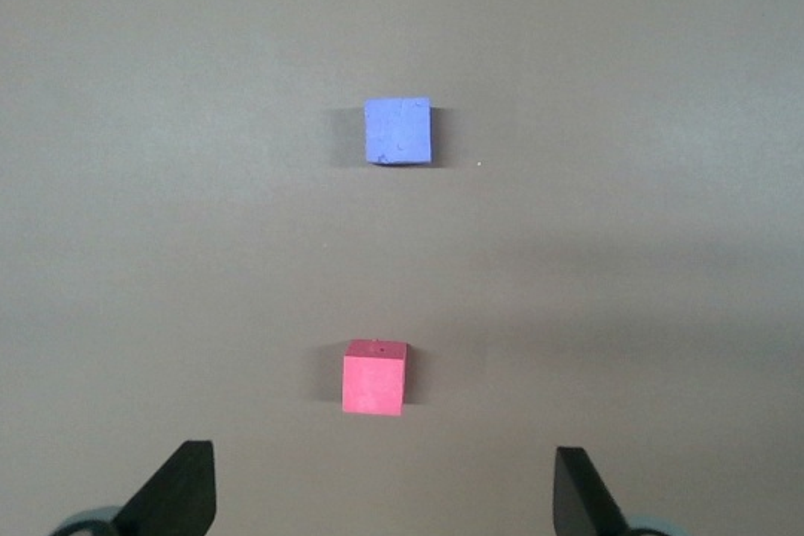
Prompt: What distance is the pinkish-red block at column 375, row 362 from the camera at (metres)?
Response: Approx. 0.574m.

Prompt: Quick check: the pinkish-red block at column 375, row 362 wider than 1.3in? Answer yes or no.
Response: Yes.

